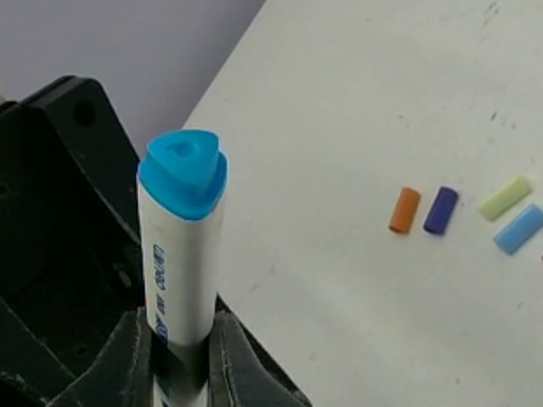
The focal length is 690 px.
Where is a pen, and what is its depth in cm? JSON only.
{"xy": [182, 172], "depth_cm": 9.8}
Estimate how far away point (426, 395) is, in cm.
40.2
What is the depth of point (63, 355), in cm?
22.6
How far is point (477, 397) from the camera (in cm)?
37.7
